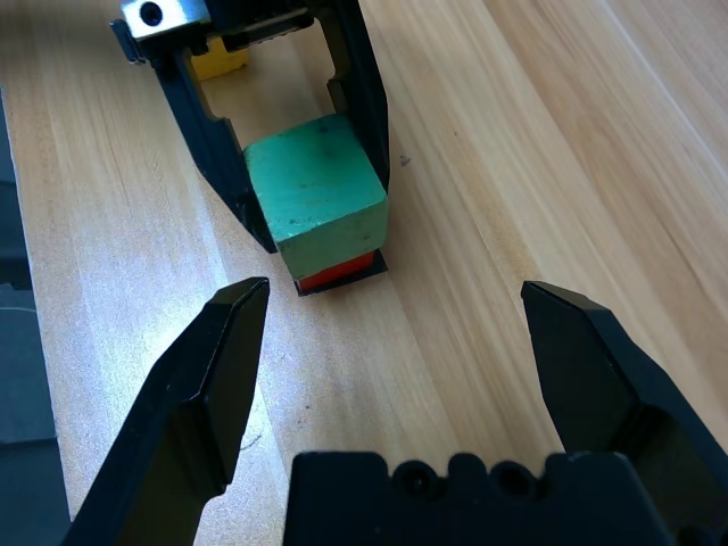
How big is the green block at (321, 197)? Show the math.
Actual size ≈ 5.3 cm
Edges: (294, 128), (346, 259)
Size in the image = √((346 − 294)² + (259 − 128)²) = 141 px
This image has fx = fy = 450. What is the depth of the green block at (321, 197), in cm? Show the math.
Distance from the camera = focal length × actual size / size in the image = 450 × 5.3 / 141 = 16.9 cm
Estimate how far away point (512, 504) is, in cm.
5.6
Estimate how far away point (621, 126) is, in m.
0.284
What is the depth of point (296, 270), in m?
0.172
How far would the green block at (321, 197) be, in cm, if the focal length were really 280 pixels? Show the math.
Distance from the camera = focal length × actual size / size in the image = 280 × 5.3 / 141 = 10.5 cm
